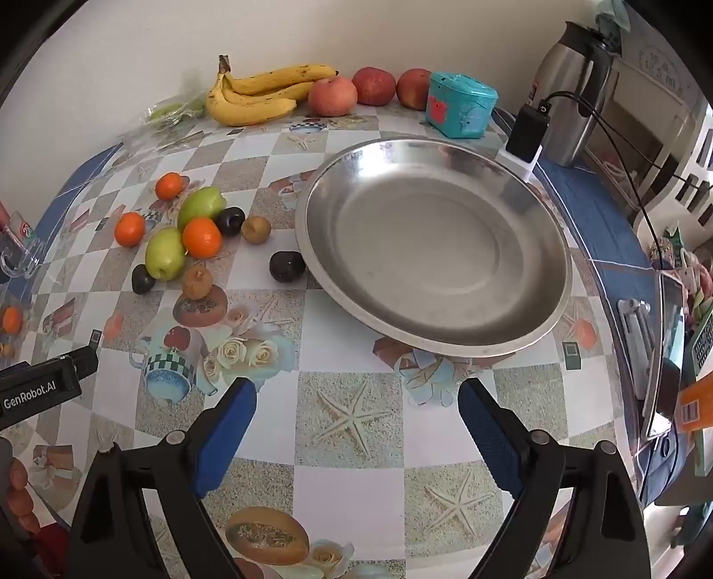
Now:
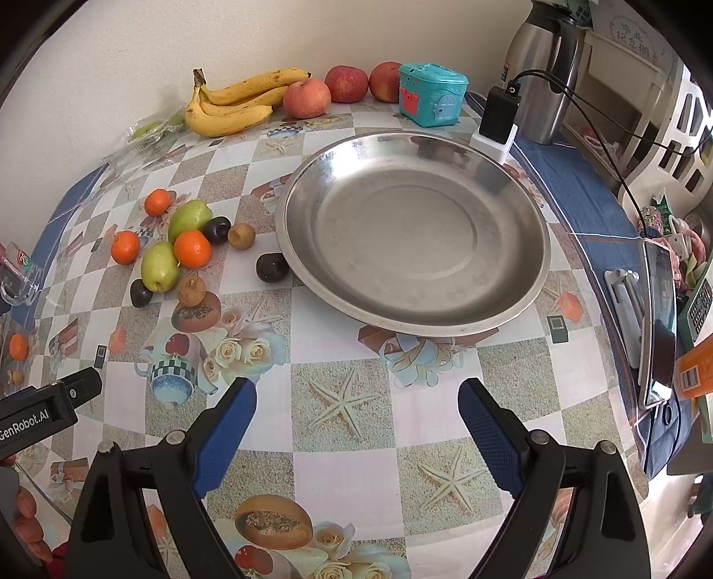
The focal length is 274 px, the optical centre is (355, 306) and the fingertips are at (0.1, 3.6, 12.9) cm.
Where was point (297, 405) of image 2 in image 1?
[302, 416]
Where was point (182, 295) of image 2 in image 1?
[187, 286]
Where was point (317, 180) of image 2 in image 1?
[340, 180]
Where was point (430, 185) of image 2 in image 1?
[454, 198]
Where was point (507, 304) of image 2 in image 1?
[527, 328]
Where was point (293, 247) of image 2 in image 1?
[312, 246]
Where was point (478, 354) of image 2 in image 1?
[494, 376]
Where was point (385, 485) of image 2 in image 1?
[389, 505]
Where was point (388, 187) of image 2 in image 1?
[412, 195]
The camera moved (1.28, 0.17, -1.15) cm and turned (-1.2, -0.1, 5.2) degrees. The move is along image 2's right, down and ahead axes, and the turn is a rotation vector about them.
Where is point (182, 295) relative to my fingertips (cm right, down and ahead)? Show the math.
Match in image 1: (187, 286)
Lens distortion: too large to triangulate
Estimated depth ~ 19.0 cm
Right of the camera ~ -14.0 cm
Down from the camera ~ -0.9 cm
From the fingertips = (right, down, depth) - fingertips = (-14.0, -0.9, 19.0) - (0.1, 3.6, 12.9) = (-14.1, -4.5, 6.1) cm
Between the fingers? no
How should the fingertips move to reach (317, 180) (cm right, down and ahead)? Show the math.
Match in image 1: (340, 180)
Lens distortion: too large to triangulate
Estimated depth ~ 24.3 cm
Right of the camera ~ -3.6 cm
Down from the camera ~ -12.2 cm
From the fingertips = (right, down, depth) - fingertips = (-3.6, -12.2, 24.3) - (0.1, 3.6, 12.9) = (-3.7, -15.8, 11.4) cm
Between the fingers? no
